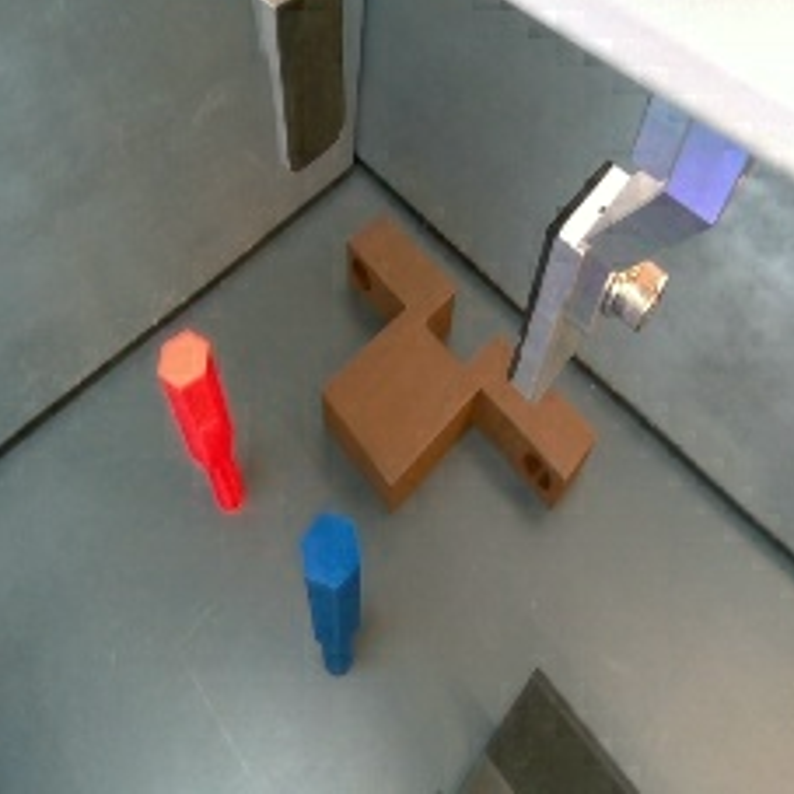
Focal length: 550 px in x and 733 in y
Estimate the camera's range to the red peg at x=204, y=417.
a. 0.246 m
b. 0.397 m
a. 0.246 m
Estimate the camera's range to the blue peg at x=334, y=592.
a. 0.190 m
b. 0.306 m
a. 0.190 m
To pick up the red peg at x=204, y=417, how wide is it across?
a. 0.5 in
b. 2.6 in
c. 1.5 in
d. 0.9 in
d. 0.9 in
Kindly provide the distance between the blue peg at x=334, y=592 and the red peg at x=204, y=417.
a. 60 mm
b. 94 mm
b. 94 mm
